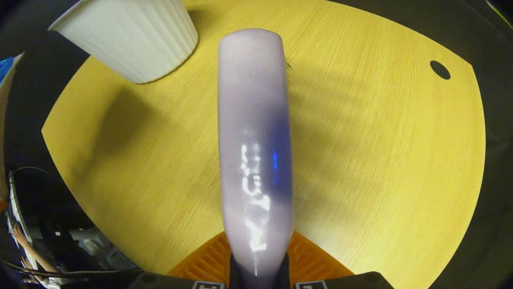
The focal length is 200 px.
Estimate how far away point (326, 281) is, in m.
0.064
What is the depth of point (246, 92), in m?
0.090
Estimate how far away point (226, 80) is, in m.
0.093
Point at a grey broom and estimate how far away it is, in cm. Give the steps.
Location: (254, 148)
Endpoints: (221, 200), (293, 197)
Apparent span = √((293 − 221)² + (200 − 197)²) = 72 px
Physical span ≈ 3.5 cm
Depth = focal length × physical span ÷ apparent span = 200 × 3.5 ÷ 72 = 9.7 cm
